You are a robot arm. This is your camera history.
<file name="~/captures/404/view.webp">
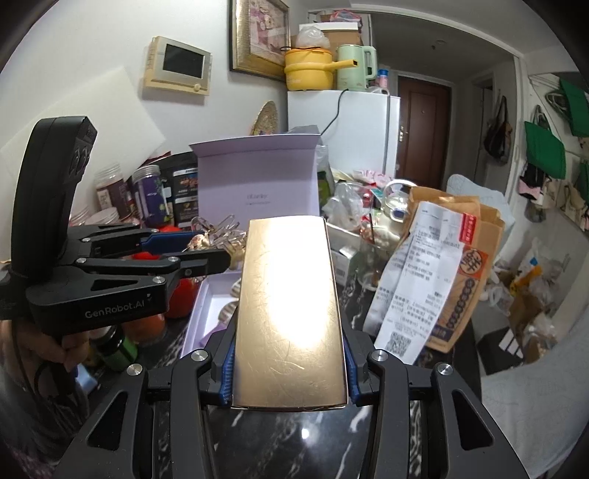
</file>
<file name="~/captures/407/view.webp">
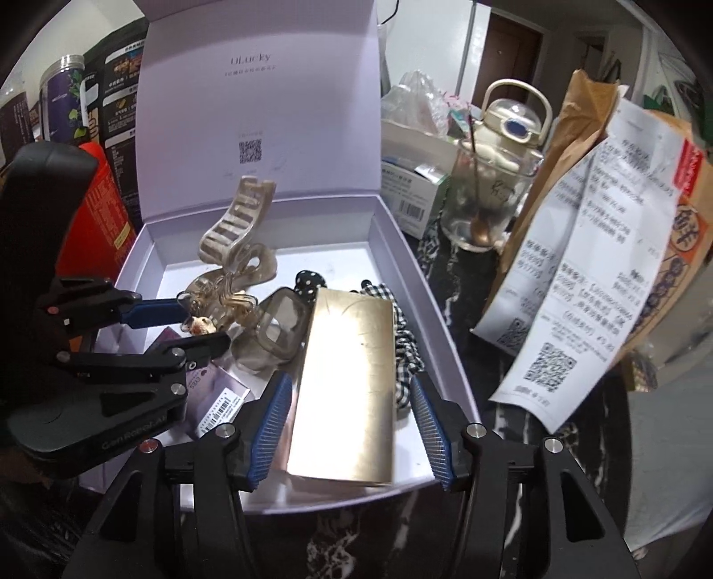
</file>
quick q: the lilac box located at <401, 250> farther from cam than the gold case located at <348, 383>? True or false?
True.

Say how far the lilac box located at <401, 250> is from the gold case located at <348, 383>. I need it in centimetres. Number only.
11.4

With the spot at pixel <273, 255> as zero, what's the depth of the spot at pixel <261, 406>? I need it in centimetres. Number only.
-13.8

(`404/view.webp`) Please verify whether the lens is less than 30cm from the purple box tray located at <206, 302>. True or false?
False.

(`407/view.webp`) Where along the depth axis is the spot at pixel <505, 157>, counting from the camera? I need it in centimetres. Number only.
25.7

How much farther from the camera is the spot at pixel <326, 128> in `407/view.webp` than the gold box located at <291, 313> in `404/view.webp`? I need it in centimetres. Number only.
9.8

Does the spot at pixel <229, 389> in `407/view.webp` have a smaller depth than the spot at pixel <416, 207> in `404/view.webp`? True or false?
True.

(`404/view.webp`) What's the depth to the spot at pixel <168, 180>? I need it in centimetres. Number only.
39.0

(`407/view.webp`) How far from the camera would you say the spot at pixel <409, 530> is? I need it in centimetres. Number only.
12.5

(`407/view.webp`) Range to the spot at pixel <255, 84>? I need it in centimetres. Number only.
16.2

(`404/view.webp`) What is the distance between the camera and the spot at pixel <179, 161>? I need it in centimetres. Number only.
38.1

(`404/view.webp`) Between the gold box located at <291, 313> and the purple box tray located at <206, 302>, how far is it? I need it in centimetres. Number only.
34.6

